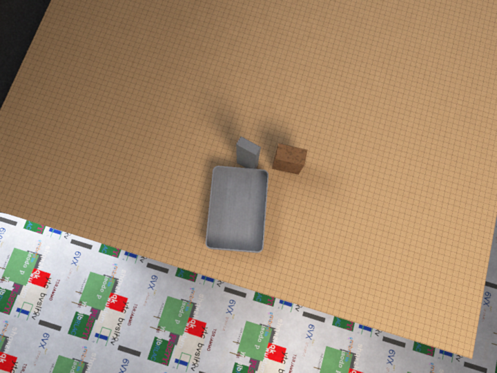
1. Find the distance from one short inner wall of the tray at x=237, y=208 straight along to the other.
roughly 12.4 cm
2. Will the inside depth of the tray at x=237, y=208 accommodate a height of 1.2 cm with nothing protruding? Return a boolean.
true
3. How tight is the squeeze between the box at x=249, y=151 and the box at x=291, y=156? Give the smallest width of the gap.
roughly 2.4 cm
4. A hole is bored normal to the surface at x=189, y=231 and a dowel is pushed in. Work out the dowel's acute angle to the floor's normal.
roughly 0°
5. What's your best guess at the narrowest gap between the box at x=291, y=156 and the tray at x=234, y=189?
roughly 1.4 cm
